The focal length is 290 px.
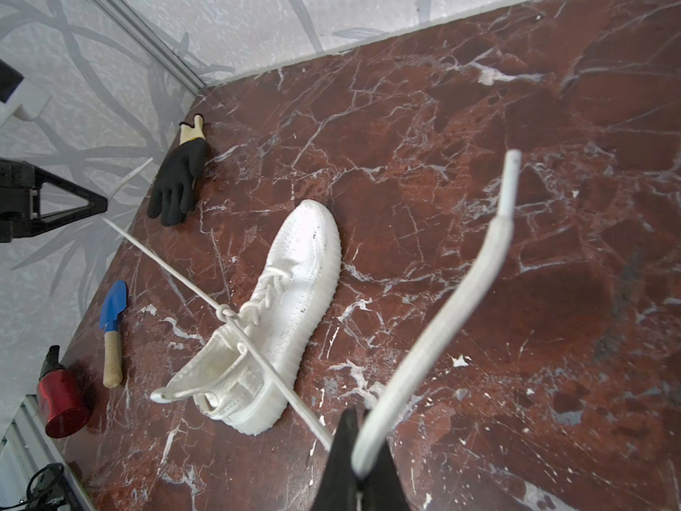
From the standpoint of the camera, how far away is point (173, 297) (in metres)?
0.473

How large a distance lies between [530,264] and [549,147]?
0.359 ft

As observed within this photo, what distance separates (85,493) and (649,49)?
809mm

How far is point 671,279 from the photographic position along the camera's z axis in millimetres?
187

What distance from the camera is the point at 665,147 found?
214 mm

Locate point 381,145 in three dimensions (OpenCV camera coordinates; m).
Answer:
(0.053, -0.131, 0.365)

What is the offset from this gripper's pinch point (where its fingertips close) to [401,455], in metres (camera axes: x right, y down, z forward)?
(0.047, 0.104, 0.140)

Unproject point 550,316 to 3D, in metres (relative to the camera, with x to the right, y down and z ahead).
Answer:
(0.164, 0.044, 0.215)

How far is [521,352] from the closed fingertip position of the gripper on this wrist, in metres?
0.185

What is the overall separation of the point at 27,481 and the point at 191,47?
814 millimetres

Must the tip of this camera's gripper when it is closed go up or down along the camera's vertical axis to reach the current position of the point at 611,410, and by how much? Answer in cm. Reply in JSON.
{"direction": "down", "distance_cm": 4.5}

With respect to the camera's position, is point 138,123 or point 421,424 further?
point 138,123

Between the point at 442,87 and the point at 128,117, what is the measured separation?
68.7 centimetres

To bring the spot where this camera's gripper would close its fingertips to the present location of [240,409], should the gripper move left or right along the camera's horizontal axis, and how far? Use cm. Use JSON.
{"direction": "left", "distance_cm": 9.6}

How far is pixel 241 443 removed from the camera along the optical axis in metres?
0.316

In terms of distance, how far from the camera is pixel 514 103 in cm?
29.2

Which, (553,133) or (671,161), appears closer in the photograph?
(671,161)

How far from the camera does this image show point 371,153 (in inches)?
14.53

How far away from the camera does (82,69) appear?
0.607 metres

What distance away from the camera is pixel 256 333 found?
0.283m

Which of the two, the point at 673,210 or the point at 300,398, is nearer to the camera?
the point at 673,210

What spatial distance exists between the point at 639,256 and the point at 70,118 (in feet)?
2.928

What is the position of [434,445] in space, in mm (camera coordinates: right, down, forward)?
(75, 142, 225)

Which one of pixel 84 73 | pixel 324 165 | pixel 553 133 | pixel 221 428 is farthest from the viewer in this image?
pixel 84 73

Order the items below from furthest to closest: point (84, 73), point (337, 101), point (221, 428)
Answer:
1. point (84, 73)
2. point (337, 101)
3. point (221, 428)

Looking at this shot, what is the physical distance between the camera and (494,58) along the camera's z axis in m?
0.324

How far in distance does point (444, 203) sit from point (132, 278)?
22.39 inches
